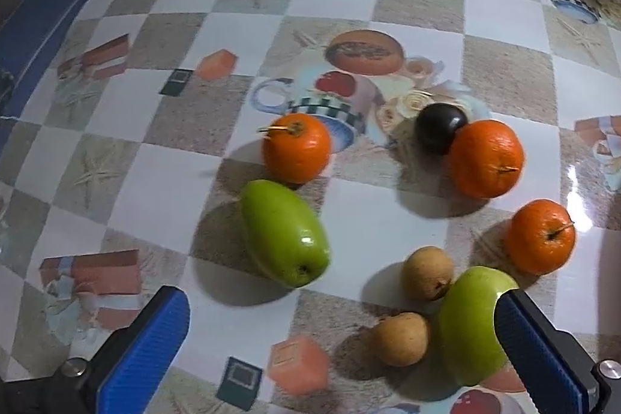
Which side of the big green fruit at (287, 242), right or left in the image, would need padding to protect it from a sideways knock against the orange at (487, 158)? right
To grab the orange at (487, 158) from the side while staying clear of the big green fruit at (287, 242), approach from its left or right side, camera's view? right
